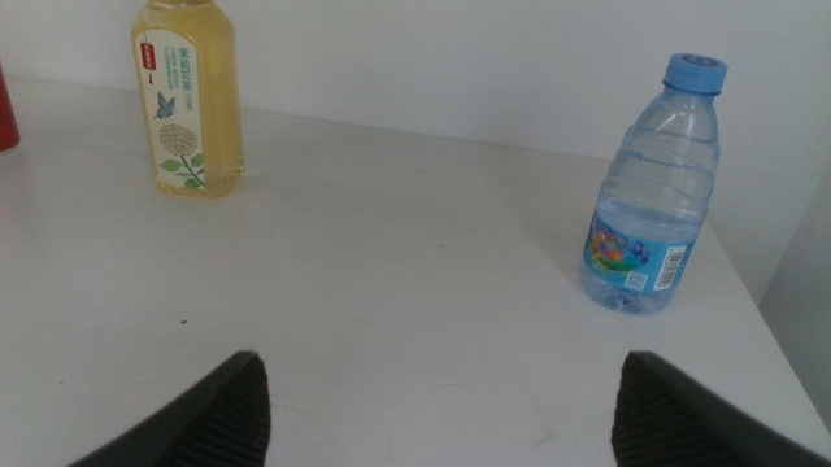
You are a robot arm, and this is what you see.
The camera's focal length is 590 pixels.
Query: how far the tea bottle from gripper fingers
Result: The separation between the fingertips and the tea bottle measures 365 mm.
